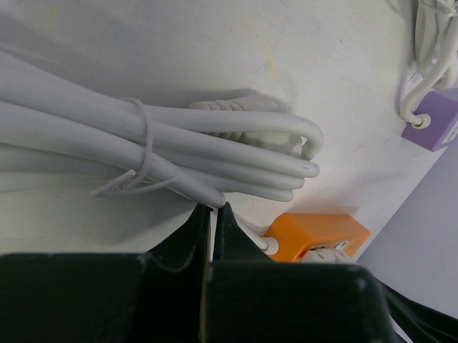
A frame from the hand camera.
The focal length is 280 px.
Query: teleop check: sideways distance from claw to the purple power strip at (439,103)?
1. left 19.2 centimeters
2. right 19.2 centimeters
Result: 2
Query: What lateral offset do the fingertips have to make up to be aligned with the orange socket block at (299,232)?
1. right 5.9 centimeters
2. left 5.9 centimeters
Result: 1
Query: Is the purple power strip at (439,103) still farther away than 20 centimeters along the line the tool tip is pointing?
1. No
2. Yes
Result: 1
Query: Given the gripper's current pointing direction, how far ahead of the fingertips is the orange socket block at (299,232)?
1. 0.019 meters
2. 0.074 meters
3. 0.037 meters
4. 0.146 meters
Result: 1
